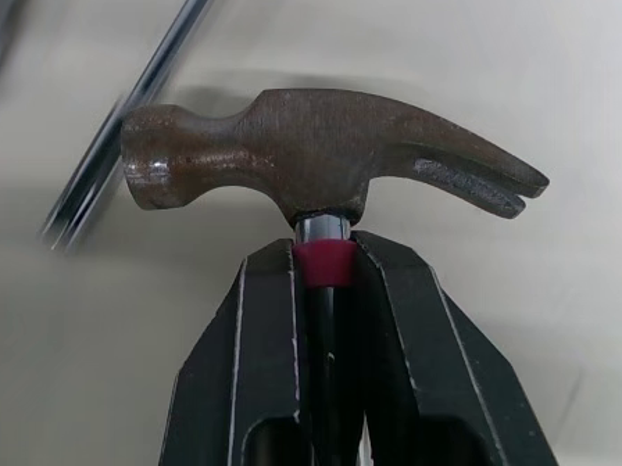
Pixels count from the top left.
Behind the hammer at (324, 151), at a greater camera distance, sits the spot at pixel (442, 52), by 30 millimetres.
In the comparison between the spot at pixel (289, 104) and the spot at pixel (265, 38), the closer to the camera is the spot at pixel (289, 104).
The distance from the camera to the spot at pixel (328, 297) is 90 millimetres.
The 3D distance between the hammer at (324, 151) and the spot at pixel (454, 133) comes to 23 millimetres.
In camera coordinates, the spot at pixel (117, 160) has a depth of 123 millimetres.
